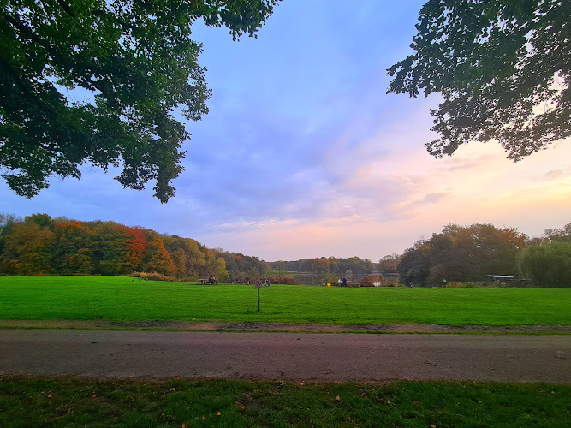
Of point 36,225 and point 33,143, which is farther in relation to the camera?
point 36,225

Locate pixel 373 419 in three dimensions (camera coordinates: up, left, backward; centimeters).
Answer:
(-276, -119, -375)

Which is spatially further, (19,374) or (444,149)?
(444,149)

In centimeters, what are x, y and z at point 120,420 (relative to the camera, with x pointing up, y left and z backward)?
(-273, 218, -368)

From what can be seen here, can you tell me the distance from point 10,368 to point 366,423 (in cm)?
685

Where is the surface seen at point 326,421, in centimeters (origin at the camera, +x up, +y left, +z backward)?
(-273, -54, -367)

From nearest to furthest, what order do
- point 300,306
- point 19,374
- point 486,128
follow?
point 19,374, point 486,128, point 300,306

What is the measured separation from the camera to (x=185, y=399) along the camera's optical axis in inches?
167

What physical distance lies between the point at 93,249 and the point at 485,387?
74.0 m

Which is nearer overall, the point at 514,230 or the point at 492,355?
the point at 492,355

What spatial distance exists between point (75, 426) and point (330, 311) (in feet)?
35.4

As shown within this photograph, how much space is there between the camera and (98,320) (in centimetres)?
1073

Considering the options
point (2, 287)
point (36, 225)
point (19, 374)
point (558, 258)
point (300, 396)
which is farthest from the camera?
point (36, 225)

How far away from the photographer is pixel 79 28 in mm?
5758

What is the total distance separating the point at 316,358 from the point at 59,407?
15.0 feet

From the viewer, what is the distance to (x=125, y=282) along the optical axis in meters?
31.2

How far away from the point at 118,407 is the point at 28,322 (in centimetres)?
949

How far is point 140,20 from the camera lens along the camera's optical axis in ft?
20.7

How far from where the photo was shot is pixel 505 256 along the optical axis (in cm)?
5766

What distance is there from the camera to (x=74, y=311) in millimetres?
12289

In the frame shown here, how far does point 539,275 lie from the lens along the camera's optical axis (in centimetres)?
3672

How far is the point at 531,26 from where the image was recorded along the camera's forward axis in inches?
216

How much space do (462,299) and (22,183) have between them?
73.1 ft
